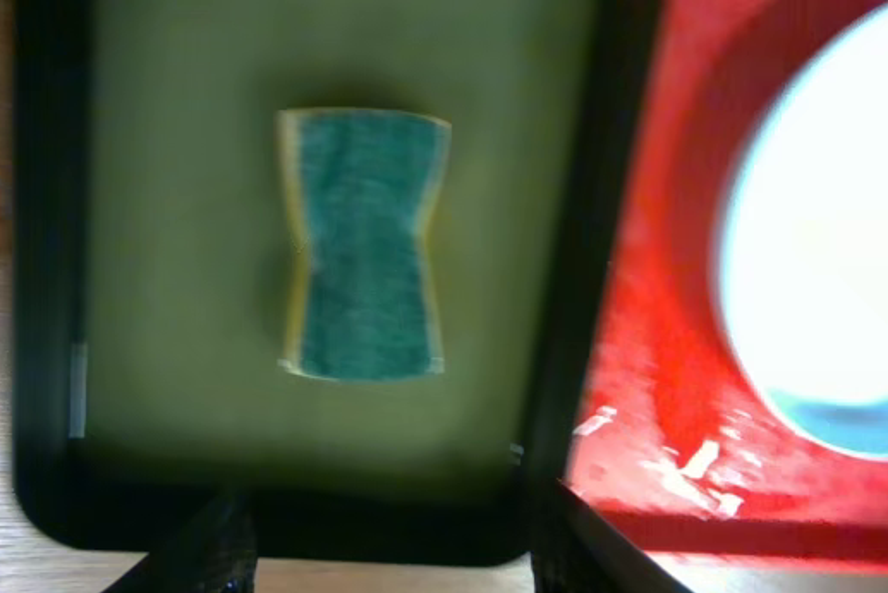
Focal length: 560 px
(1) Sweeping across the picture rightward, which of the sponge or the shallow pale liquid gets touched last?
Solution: The sponge.
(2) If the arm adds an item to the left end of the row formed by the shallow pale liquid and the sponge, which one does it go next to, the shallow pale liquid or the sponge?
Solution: The shallow pale liquid.
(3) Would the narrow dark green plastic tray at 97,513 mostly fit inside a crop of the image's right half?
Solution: No.
